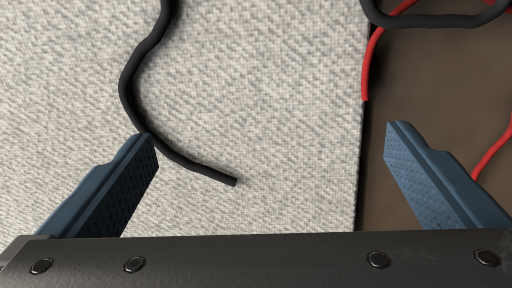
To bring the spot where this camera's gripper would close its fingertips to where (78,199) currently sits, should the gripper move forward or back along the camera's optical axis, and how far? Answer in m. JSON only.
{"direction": "back", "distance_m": 0.048}

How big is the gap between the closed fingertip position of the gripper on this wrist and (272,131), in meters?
0.225

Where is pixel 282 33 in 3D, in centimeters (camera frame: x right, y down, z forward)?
(2.6, -11.0, 33.6)

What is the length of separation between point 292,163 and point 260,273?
0.343 m

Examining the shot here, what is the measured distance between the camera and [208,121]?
15.19 inches

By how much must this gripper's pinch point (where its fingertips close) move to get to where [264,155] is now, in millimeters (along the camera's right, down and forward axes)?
(5, 13, 240)

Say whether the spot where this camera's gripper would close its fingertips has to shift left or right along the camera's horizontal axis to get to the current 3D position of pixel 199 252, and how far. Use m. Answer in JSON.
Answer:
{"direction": "left", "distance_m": 0.018}

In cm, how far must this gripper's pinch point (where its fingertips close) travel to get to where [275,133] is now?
22.7

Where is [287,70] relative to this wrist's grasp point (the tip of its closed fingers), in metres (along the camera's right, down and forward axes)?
(0.028, -0.078, 0.190)

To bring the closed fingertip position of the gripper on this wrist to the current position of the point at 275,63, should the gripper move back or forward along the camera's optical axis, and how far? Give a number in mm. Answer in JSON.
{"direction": "forward", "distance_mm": 187}

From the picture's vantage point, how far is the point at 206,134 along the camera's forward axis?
0.394m

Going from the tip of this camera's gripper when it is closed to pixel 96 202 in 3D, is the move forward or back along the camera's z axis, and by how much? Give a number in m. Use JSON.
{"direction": "back", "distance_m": 0.049}

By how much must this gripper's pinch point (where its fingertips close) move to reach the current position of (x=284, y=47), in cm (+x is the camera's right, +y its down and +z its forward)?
(2.3, -9.9, 17.9)

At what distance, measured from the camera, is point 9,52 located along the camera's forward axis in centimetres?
35.8

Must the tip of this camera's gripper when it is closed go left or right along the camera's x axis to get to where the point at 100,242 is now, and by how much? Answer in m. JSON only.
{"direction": "left", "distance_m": 0.041}

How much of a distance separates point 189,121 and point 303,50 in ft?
0.488

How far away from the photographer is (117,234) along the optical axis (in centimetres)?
12.5

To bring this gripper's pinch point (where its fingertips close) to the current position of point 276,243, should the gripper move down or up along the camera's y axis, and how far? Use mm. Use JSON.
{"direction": "down", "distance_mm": 21}

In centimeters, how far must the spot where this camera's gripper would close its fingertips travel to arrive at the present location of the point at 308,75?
21.1

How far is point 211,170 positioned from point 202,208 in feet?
0.225
